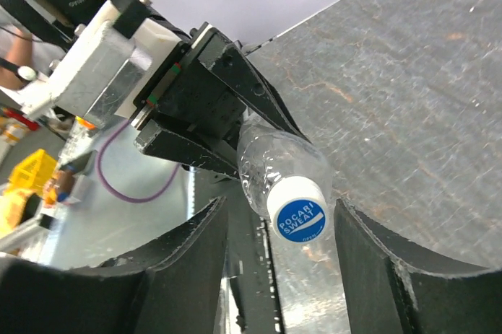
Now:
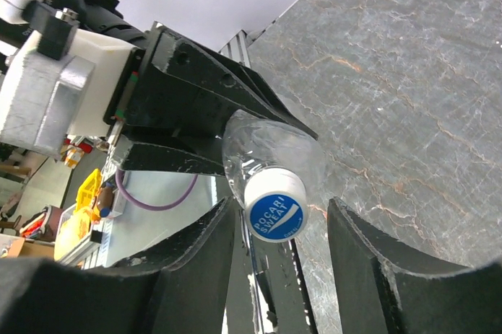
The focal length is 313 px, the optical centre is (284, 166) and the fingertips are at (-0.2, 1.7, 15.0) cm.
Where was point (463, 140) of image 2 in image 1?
[438, 179]
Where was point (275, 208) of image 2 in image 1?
[303, 213]
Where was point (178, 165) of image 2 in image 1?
[193, 159]
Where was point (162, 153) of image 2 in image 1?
[183, 144]
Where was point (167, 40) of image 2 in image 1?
[218, 42]
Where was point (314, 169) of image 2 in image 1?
[329, 183]
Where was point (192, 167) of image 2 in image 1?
[205, 163]
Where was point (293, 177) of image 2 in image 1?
[317, 188]
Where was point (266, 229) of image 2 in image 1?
[289, 230]
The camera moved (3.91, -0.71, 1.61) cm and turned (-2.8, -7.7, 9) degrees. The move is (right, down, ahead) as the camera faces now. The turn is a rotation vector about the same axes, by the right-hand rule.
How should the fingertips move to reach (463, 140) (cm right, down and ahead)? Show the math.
Match in image 1: (438, 179)
Lens distortion: small
With the camera's turn undone = (438, 179) rotated by (2.8, 7.7, -9) degrees = (493, 134)
Parallax in x = 493 - 463 = 30 px
Pixels from centre = 493 - 284 = 209 px
Depth = (focal length * move right - pixels from centre * move ahead) / parallax = (313 * 3.91 - 209 * 1.61) / 30 = (1223.83 - 336.49) / 30 = 887.34 / 30 = 29.6 cm
Right of the camera = (x - centre x) * depth / focal length = (463 - 284) * 29.6 / 313 = 16.9 cm
Down from the camera = (y - centre y) * depth / focal length = (140 - 166) * 29.6 / 313 = -2.5 cm
From the fingertips = (right, down, depth) - fingertips = (16.9, -2.5, 29.6) - (-0.2, 1.7, 15.0) = (17.1, -4.2, 14.6) cm
Is that point where the fingertips would close? no
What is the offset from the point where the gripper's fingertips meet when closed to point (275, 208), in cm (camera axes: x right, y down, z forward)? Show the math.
Match in image 1: (303, 213)
Lens distortion: small
With the camera's turn undone = (303, 213) rotated by (2.8, 7.7, -9) degrees = (351, 191)
Parallax in x = 351 - 275 = 76 px
Pixels from centre = 351 - 284 = 67 px
Depth = (focal length * move right - pixels from centre * move ahead) / parallax = (313 * 3.91 - 67 * 1.61) / 76 = (1223.83 - 107.87) / 76 = 1115.96 / 76 = 14.7 cm
Right of the camera = (x - centre x) * depth / focal length = (275 - 284) * 14.7 / 313 = -0.4 cm
Down from the camera = (y - centre y) * depth / focal length = (208 - 166) * 14.7 / 313 = 2.0 cm
From the fingertips = (right, down, depth) - fingertips = (-0.4, 2.0, 14.7) - (-0.2, 1.7, 15.0) = (-0.2, 0.3, -0.3) cm
Is that point where the fingertips would close? yes
